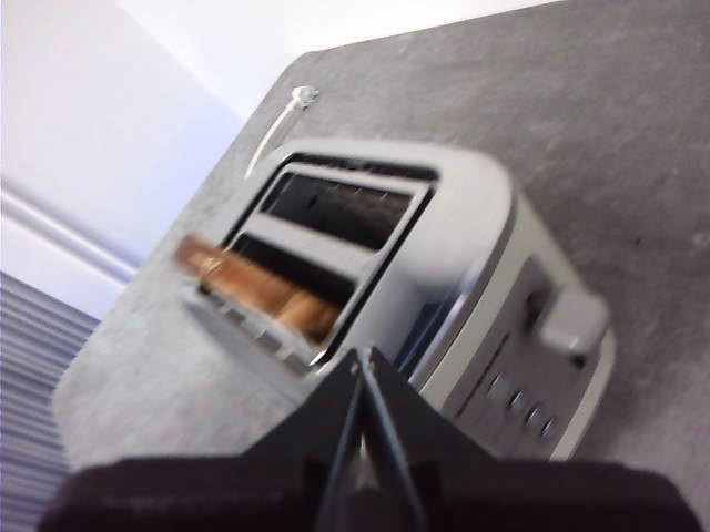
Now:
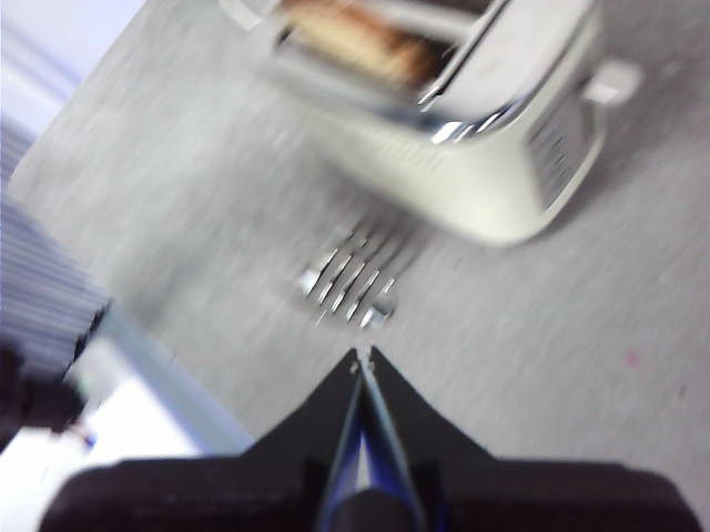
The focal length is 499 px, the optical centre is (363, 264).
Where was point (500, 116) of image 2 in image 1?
hidden
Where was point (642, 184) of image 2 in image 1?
[687, 416]
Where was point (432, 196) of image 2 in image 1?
hidden
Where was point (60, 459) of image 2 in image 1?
out of view
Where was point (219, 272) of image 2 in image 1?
hidden
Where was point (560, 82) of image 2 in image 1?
[480, 334]
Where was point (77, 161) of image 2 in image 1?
[105, 372]
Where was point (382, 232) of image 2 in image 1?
hidden
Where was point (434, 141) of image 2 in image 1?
hidden
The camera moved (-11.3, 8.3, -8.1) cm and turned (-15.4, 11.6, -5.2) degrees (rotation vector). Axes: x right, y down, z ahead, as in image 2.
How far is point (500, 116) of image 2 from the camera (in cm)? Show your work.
Match in image 1: hidden, so can't triangulate
Depth: about 28.8 cm
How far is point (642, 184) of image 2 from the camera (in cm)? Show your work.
Match in image 1: (687, 416)
Lens distortion: small
Without the rotation = (687, 416) rotated by (15.4, -11.6, 5.2) degrees = (540, 290)
Parallax in y = 290 - 184 = 106 px
Pixels from centre = 290 - 264 = 26 px
Depth = (focal length * move down - pixels from centre * move ahead) / parallax = (499 * 8.3 - 26 * (-8.1)) / 106 = (4141.7 - (-210.6)) / 106 = 4352.3 / 106 = 41.1 cm
